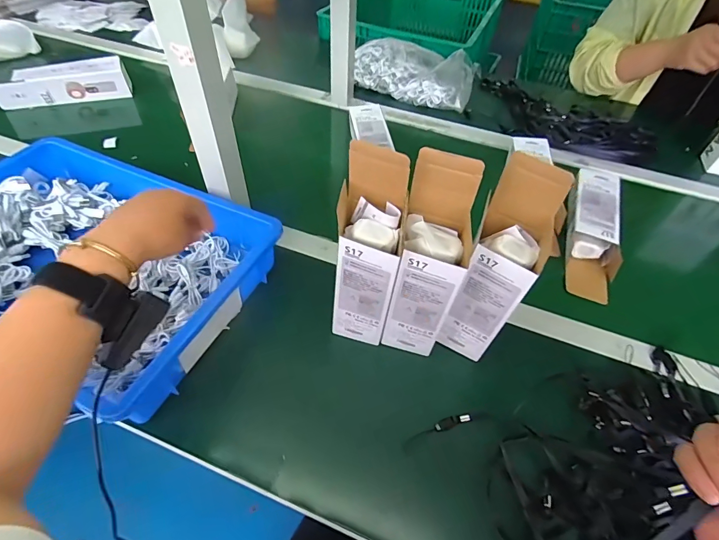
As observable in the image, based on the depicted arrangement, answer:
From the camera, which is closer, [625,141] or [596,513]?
[596,513]

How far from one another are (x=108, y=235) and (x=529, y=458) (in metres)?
0.45

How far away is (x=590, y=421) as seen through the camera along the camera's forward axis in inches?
17.32

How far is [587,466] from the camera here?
394mm

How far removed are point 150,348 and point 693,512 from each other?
512mm

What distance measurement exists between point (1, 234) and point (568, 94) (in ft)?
4.02

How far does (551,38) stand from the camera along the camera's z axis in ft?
4.75

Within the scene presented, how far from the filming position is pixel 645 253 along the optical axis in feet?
3.29

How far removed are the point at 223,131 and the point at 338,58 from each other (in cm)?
44.4

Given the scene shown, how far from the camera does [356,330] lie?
472mm

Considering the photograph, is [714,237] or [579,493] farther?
[714,237]

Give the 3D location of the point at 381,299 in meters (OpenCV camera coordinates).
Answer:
(0.023, 0.032, 0.411)

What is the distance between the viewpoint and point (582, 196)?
0.63 metres

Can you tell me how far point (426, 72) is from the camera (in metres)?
0.92

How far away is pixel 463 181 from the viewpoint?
0.35m

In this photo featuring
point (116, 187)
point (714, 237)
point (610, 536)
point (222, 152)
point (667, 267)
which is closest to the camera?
point (610, 536)

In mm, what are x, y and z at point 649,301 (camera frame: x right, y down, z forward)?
(833, 92, 1099)

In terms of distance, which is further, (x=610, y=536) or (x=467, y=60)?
(x=467, y=60)

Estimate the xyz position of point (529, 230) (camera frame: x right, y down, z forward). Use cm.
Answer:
(17.2, -4.0, 38.7)

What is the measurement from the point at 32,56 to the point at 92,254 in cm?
109.2

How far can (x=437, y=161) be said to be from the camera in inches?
13.75

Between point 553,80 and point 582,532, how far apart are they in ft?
5.25

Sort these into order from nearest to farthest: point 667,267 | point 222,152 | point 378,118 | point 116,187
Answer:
point 222,152, point 116,187, point 378,118, point 667,267
